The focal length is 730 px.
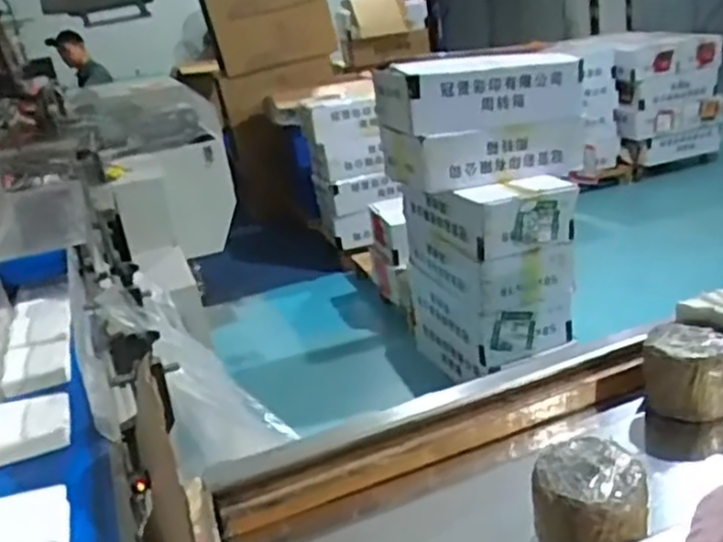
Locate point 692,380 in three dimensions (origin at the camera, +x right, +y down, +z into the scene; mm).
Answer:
(333, 110, 727)

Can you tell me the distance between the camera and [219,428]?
134.0 centimetres

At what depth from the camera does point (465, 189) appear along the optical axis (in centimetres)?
234.9

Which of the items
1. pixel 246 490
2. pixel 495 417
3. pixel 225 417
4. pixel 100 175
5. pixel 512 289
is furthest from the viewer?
pixel 100 175

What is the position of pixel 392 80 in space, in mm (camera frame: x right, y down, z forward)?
(99, -601, 2303)

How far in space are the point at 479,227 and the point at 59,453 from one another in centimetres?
159.1

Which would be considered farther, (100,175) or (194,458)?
(100,175)

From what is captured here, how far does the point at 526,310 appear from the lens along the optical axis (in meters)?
2.437

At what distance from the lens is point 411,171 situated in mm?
2546

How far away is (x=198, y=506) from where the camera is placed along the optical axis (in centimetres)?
67.7

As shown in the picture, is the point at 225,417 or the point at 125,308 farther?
the point at 225,417

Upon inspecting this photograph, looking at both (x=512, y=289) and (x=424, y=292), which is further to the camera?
(x=424, y=292)

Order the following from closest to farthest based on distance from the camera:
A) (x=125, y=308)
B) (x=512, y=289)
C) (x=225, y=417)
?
(x=125, y=308), (x=225, y=417), (x=512, y=289)

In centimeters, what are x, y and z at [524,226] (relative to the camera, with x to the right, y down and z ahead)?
(51.5, -14.0, 229.3)

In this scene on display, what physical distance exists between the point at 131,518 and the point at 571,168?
222.2cm

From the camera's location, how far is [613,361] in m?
0.813

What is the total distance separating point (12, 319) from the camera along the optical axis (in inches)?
52.22

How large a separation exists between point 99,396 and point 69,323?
338 mm

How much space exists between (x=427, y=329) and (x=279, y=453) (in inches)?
80.06

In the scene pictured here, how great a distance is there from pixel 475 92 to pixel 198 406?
1.364m

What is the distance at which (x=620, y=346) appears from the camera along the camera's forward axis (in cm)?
82.7

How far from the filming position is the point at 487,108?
89.29 inches

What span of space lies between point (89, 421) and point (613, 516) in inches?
27.55
